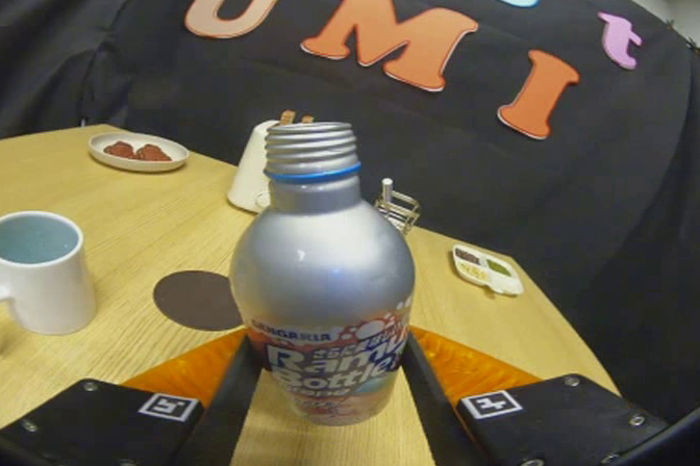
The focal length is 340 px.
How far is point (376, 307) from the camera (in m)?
0.099
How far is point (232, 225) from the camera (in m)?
0.505
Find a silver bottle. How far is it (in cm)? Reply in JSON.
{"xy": [322, 274], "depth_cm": 9.5}
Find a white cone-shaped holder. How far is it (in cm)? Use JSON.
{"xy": [251, 180], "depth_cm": 54.4}
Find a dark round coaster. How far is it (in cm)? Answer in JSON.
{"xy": [195, 300], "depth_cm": 30.3}
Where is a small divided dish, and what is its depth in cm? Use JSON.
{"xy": [486, 269], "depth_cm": 67.1}
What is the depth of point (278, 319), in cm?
9.9
